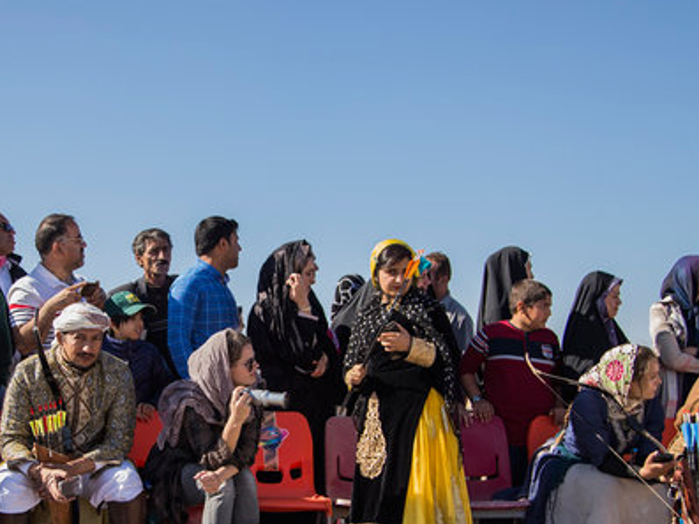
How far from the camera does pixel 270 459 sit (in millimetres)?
5611

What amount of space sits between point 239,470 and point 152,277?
2021 millimetres

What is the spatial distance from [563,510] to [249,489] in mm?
1745

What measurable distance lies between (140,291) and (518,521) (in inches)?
110

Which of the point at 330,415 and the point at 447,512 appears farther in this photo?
the point at 330,415

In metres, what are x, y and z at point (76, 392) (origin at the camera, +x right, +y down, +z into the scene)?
(-1.38, 0.66, 5.09)

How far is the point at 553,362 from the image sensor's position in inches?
255

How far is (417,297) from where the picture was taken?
573cm

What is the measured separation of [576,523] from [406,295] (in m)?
1.53

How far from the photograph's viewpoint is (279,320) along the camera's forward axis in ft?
19.7

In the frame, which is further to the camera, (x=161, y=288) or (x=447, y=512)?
(x=161, y=288)

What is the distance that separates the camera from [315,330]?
606 cm

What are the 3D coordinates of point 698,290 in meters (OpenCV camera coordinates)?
(2.50, 0.21, 7.46)

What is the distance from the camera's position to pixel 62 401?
16.6 ft

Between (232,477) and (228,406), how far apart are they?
1.19 feet

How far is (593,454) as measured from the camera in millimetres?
5528

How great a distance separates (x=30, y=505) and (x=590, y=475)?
2.92m

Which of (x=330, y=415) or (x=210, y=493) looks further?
(x=330, y=415)

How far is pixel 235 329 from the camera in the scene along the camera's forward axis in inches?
230

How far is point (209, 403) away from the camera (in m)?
5.20

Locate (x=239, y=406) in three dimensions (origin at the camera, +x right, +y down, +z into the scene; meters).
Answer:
(-0.55, 0.72, 5.04)
